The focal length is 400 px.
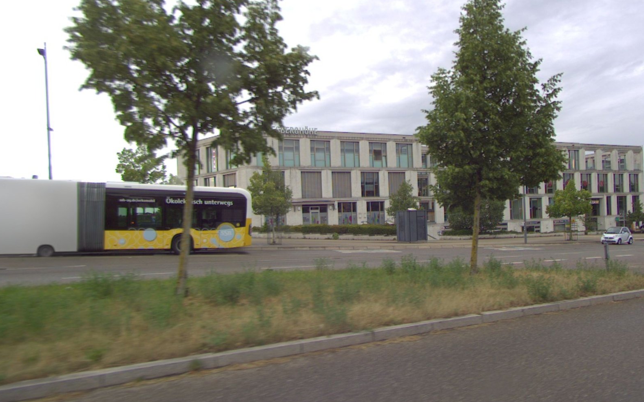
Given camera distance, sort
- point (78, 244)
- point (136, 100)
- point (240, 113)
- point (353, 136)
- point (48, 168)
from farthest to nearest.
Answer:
point (353, 136) > point (48, 168) > point (78, 244) > point (240, 113) > point (136, 100)

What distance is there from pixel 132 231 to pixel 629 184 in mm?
86380

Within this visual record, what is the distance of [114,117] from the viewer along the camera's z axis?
653 centimetres

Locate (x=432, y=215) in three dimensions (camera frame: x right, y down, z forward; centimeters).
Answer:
(1653, 213, 5877)

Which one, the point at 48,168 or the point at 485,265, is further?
the point at 48,168

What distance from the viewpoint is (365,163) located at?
55358mm

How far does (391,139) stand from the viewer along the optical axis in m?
56.8

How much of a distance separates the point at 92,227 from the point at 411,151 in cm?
4611

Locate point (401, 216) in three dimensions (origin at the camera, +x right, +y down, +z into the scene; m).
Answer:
(6.91, 1.29, 34.37)

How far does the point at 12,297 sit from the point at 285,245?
18751mm

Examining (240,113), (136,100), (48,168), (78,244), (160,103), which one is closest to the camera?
(136,100)

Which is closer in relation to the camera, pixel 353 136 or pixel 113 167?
pixel 113 167

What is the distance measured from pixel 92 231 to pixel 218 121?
15.6 meters

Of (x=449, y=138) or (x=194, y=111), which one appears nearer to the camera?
(x=194, y=111)

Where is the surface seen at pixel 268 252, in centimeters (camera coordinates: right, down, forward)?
(-274, 261, 2114)

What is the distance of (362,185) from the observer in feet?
182

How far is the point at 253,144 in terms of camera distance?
21.6 feet

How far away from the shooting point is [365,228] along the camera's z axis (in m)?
39.4

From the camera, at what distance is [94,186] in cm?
1915

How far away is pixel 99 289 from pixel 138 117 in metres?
2.81

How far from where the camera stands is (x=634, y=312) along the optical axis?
20.3 feet

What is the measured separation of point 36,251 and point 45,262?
10.6 ft

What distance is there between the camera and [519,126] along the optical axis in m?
9.78
